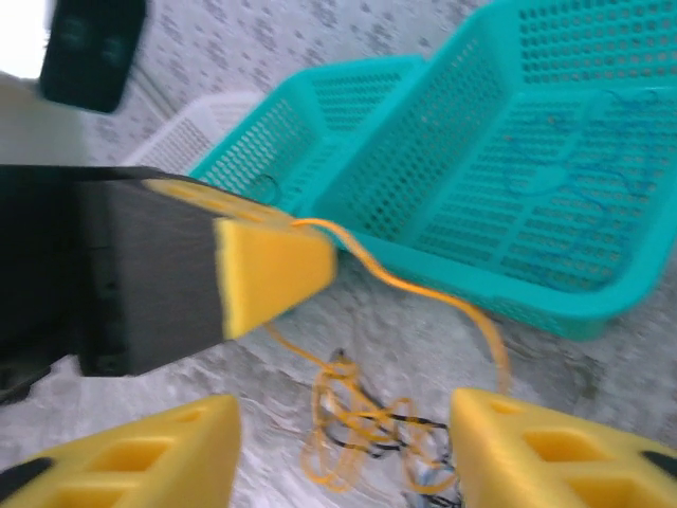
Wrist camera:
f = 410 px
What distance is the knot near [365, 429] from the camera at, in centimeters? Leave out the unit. 31.9
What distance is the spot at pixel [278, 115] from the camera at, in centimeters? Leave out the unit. 60.9
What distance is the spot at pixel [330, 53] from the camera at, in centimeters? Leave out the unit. 59.9
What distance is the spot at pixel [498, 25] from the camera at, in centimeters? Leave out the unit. 45.0
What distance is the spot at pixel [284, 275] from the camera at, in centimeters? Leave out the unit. 12.4
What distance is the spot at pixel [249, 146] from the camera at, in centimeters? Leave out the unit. 59.1
